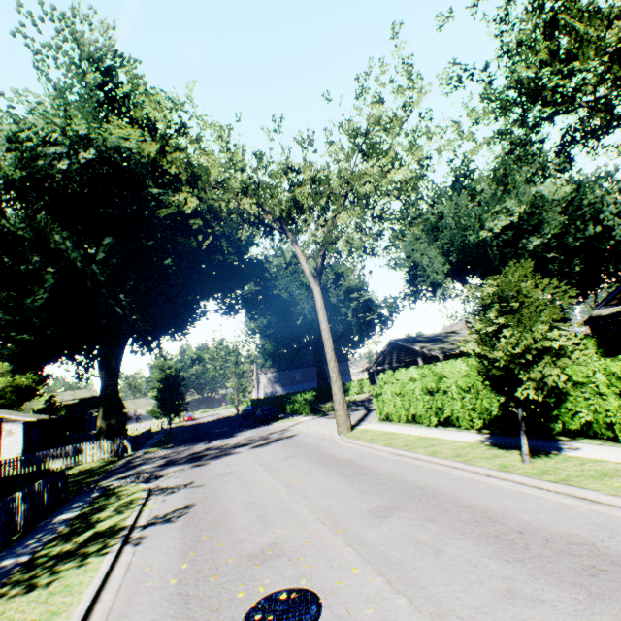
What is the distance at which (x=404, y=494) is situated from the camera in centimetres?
773

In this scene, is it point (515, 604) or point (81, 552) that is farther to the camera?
point (81, 552)

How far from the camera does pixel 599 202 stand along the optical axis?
28750mm

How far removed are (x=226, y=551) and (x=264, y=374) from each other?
58.8m

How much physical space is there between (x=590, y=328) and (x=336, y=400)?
4826 centimetres

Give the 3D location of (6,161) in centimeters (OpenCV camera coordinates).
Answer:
(-1820, -891, 1858)

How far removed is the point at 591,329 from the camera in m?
45.3

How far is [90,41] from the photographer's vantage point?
69.1 feet

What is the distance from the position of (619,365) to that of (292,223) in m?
22.5

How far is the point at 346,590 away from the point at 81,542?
299 inches

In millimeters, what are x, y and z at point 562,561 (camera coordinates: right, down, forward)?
(3573, 3559, 4406)

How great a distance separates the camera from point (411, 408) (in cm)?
1645

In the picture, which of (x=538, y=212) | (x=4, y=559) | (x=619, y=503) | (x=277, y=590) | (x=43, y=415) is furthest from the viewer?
(x=43, y=415)

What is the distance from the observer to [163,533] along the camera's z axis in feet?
26.3

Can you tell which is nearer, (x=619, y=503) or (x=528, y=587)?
(x=528, y=587)

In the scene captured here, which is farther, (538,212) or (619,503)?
(538,212)

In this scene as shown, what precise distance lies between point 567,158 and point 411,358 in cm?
1866

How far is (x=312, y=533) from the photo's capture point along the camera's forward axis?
656 centimetres

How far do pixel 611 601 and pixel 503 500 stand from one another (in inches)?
120

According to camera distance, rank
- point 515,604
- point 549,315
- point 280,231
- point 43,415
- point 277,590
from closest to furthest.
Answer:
point 515,604 → point 277,590 → point 549,315 → point 280,231 → point 43,415

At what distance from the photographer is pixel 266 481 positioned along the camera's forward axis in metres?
11.0

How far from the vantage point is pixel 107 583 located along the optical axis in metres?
6.05

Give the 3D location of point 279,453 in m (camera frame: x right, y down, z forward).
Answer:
(-1.51, 7.08, 15.37)
